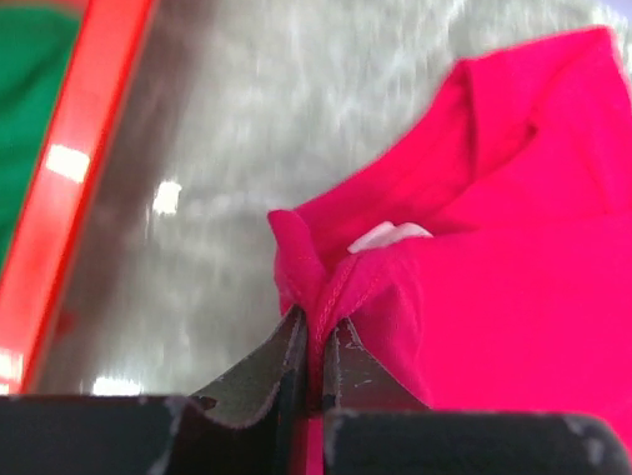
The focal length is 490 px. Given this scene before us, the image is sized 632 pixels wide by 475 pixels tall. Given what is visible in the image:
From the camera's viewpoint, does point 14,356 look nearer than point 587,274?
Yes

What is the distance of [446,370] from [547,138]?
4.47 inches

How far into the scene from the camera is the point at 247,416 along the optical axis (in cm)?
6.7

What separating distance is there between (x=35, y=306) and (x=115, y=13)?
0.257 feet

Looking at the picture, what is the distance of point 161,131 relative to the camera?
20.7cm

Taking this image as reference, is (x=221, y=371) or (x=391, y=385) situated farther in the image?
(x=221, y=371)

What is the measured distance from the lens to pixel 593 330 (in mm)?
226

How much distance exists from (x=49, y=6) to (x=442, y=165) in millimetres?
163

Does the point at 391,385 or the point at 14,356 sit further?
the point at 14,356

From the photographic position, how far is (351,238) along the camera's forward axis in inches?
8.20

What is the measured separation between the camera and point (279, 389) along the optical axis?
0.270 feet

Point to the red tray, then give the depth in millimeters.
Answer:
(75, 179), 129 millimeters

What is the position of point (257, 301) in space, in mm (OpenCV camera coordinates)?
(-26, 29, 219)

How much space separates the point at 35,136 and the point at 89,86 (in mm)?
41

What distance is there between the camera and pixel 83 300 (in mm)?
205

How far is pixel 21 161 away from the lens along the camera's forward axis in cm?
15.9

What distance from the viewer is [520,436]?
0.031 metres

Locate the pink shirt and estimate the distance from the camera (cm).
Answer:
(543, 279), 22.1 cm

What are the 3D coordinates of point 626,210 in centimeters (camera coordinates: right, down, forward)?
(15.3, -1.3, 23.2)
